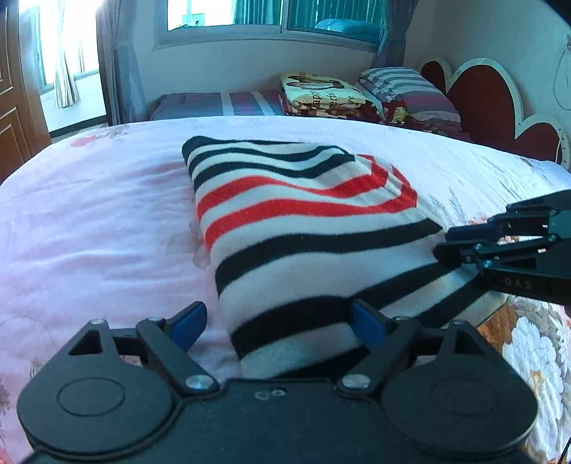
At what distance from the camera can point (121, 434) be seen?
1.53 inches

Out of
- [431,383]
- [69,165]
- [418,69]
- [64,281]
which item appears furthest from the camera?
[418,69]

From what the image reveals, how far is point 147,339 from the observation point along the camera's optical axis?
0.265 feet

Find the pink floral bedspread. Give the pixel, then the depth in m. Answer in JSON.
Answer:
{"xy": [89, 221], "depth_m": 0.213}

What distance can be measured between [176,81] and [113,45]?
0.529m

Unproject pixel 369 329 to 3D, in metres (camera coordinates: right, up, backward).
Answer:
(0.039, -0.038, -0.107)

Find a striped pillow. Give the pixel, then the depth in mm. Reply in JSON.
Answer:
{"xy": [407, 89], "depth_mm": 1242}

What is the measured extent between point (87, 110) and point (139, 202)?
3367 millimetres

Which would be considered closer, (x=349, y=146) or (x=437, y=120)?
(x=349, y=146)

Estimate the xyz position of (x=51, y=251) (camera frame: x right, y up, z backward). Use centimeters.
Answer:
(-21.0, -0.8, -17.9)

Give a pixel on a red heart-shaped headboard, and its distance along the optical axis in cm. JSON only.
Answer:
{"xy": [478, 96], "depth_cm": 116.5}

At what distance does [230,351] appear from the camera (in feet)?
0.507

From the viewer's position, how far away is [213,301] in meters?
0.179

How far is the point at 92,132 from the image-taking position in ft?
1.273

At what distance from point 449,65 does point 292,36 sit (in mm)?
1194

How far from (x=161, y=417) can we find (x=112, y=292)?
161 mm

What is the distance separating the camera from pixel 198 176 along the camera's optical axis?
0.192m

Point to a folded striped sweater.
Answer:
[307, 228]

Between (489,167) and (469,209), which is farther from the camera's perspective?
(489,167)

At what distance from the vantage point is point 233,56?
1405 millimetres

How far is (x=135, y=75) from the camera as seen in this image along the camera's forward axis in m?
1.262
